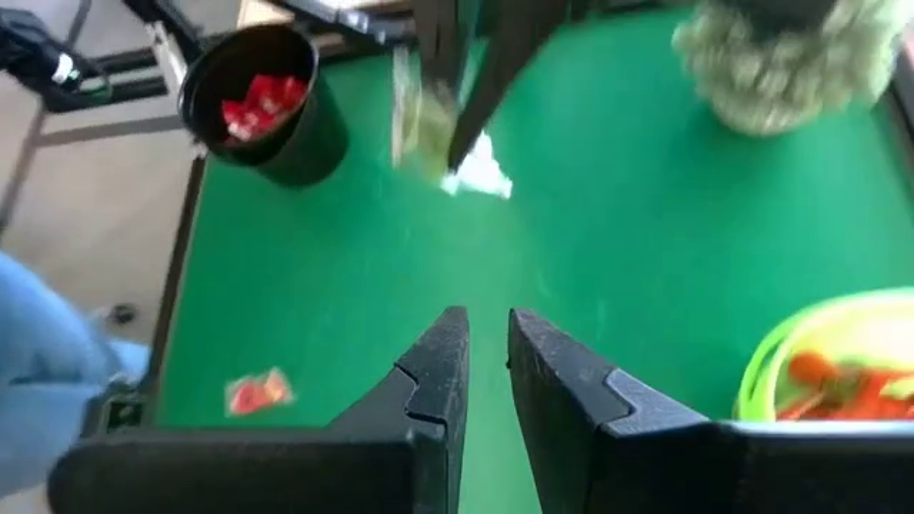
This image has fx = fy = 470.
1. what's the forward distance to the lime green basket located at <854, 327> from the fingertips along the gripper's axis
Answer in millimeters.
The along-axis distance from the fingertips to the lime green basket located at <854, 327> works out to 160 mm.
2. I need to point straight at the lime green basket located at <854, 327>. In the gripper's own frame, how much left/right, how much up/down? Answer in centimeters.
The in-plane displacement from the gripper axis to the lime green basket located at <854, 327> amounts to 24.3 cm to the right and 8.9 cm down.
